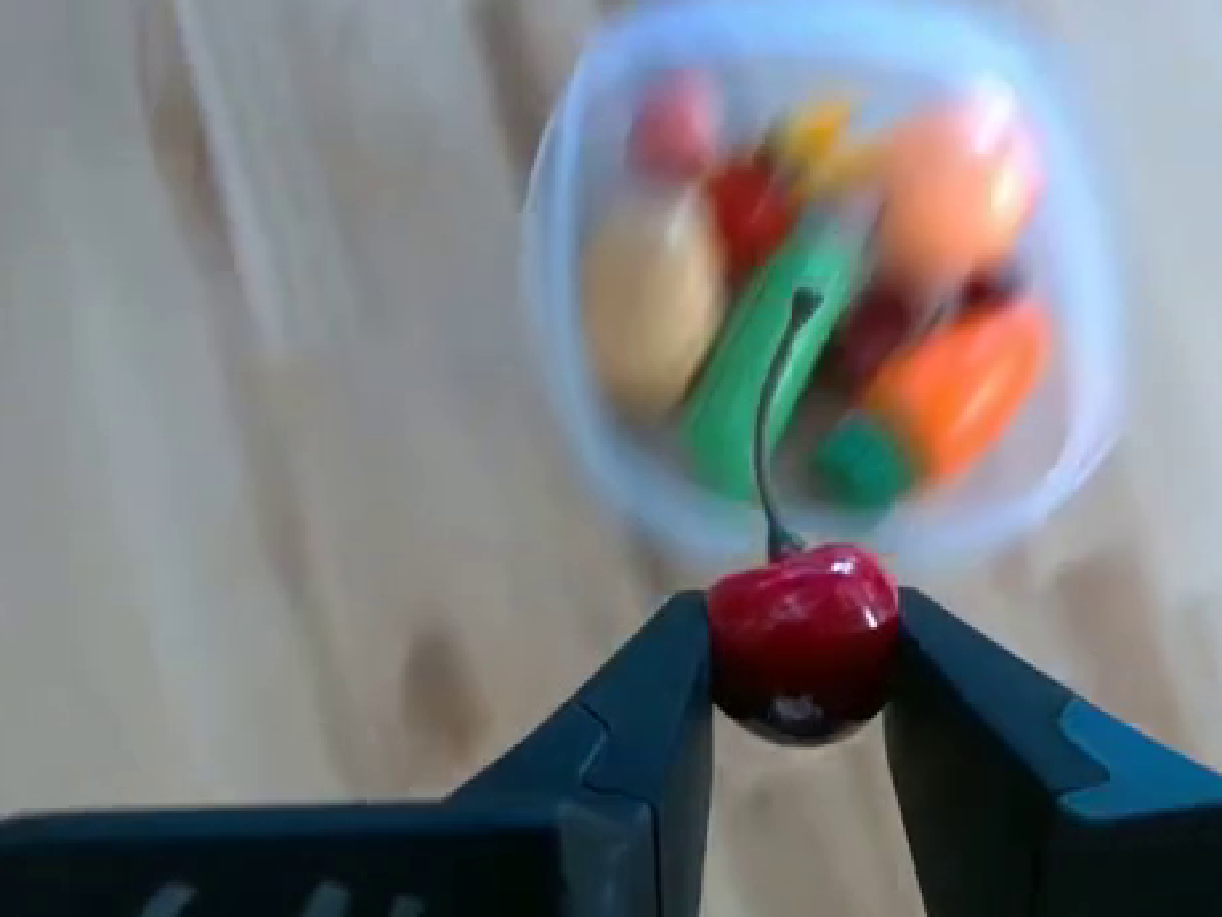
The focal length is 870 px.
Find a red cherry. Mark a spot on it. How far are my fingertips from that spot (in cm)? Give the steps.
Where the fingertips would meet: at (795, 629), depth ≈ 10.9 cm
Red cherry: at (755, 213), depth ≈ 26.1 cm
Ahead = object depth − fingertip depth = 26.1 − 10.9 = 15.2 cm
Right of the fingertips ≈ 0.3 cm
Down from the fingertips ≈ -10.0 cm
Distance = √(ahead² + right² + down²) = √(15.2² + 0.3² + (-10.0)²) = 18.2 cm
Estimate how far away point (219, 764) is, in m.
0.232
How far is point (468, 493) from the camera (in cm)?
25.9
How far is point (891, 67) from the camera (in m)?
0.311
